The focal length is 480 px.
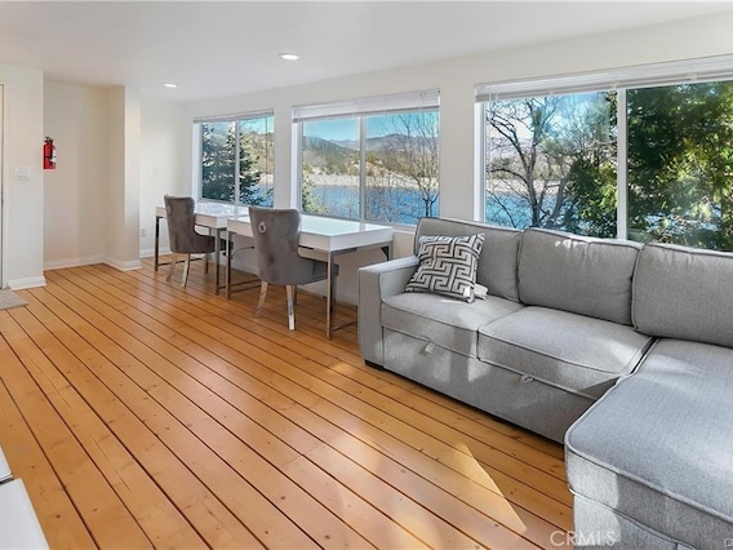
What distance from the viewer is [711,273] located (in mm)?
2376

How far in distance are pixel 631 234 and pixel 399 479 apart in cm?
228

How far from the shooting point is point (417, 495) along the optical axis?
1952 millimetres

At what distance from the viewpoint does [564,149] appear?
3451 millimetres

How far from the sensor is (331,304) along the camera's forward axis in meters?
3.75

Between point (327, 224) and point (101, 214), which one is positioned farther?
point (101, 214)

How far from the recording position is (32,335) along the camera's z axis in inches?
142

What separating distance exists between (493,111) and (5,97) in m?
4.67

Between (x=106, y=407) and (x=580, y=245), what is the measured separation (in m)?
2.84

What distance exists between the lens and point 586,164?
11.0 feet

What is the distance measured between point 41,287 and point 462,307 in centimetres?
459

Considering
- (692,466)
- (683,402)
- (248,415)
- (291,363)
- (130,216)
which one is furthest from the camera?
(130,216)

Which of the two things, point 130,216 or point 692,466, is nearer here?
point 692,466

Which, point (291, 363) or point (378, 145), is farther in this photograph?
point (378, 145)

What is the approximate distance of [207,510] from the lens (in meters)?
1.81

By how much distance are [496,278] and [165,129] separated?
5419mm

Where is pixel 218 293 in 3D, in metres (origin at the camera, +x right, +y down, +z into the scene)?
(-1.55, 0.20, 4.94)

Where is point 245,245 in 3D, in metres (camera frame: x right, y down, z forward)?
(-1.47, -0.35, 5.77)

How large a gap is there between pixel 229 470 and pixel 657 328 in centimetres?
218

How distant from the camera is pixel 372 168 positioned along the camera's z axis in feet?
15.2

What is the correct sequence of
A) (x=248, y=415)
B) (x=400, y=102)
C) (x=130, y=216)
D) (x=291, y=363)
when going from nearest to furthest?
(x=248, y=415)
(x=291, y=363)
(x=400, y=102)
(x=130, y=216)

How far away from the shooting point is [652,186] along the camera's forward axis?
3.10 m

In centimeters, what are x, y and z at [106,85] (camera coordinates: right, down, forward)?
(-316, -229, 568)
